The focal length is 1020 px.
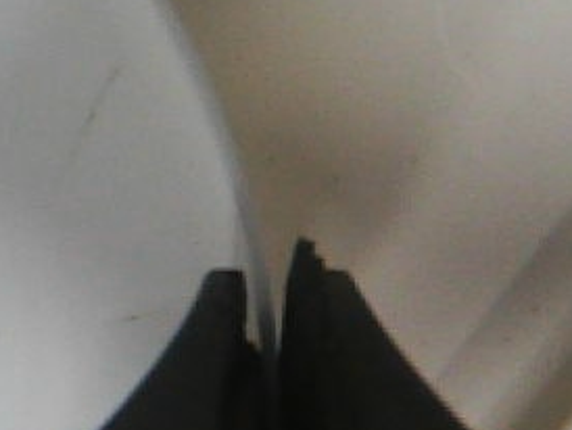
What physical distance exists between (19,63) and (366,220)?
5.9 centimetres

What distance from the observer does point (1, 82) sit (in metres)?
0.156

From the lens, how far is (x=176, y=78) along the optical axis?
15.0cm

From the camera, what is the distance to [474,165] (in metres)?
0.162

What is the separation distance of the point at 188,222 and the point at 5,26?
41 millimetres

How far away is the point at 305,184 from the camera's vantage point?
16.4cm

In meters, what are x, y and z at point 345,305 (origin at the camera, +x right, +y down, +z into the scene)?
(0.006, 0.010, 0.111)

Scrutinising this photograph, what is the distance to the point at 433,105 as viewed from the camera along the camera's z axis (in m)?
0.160

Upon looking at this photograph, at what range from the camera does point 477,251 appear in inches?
6.52

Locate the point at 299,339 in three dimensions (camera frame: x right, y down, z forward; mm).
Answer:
(1, 13, 112)

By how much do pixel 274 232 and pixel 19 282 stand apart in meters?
0.041

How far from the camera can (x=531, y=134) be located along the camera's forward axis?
16.1 centimetres

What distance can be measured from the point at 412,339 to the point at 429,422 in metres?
0.082

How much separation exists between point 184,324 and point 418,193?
6.5 cm

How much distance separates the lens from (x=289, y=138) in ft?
0.533

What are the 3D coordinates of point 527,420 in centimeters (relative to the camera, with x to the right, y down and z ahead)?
(3.9, 3.3, 16.9)

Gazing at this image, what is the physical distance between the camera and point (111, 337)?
0.532 ft
